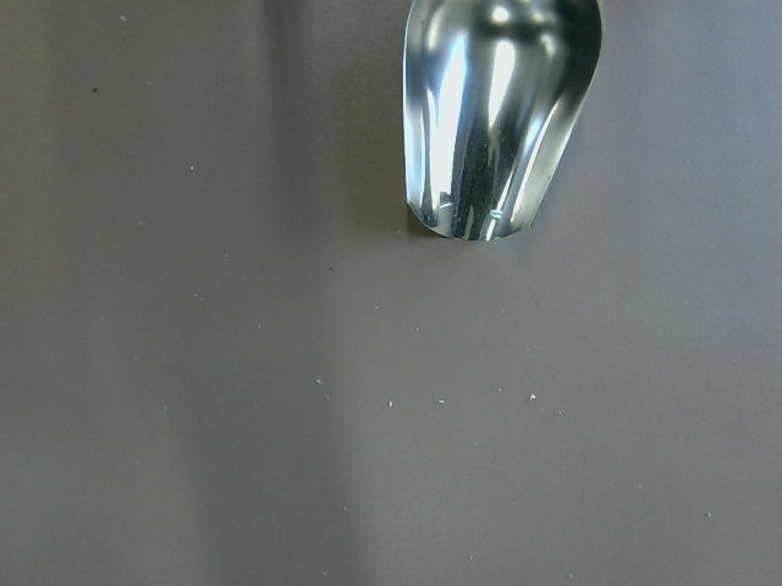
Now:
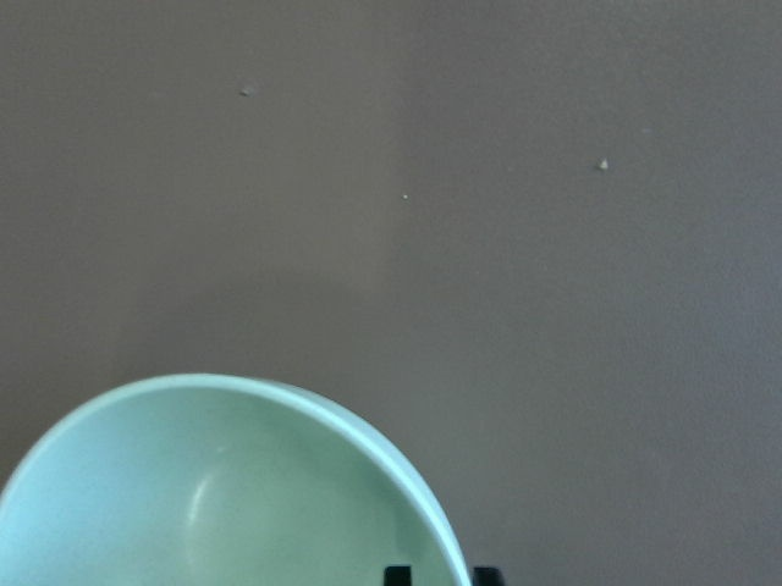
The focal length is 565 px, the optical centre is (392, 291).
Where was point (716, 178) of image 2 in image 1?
[34, 296]
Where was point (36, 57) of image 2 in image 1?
out of view
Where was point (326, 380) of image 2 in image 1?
out of view
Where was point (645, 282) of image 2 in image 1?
[17, 355]
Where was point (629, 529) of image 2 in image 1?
[45, 480]
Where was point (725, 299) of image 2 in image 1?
[54, 354]
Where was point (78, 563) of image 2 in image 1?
out of view
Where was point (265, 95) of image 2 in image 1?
out of view
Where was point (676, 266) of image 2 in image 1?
[28, 343]
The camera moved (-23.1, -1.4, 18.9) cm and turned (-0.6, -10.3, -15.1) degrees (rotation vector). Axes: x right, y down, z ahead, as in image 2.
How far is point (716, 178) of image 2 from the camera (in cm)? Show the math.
Same point in image 1: (34, 296)
Lens distortion: small
Without the rotation = (34, 296) rotated by (0.6, 10.3, 15.1) degrees = (172, 217)
Parallax in x = 172 - 716 = -544 px
Pixels from centre = 172 - 392 = -220 px
Depth = (focal length * move right - pixels from centre * move ahead) / parallax = (565 * (-23.1) - (-220) * 18.9) / (-544) = (-13051.5 - (-4158)) / (-544) = -8893.5 / (-544) = 16.3 cm
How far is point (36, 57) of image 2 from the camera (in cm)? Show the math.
Same point in image 1: out of view, so can't triangulate
Depth: about 20.9 cm
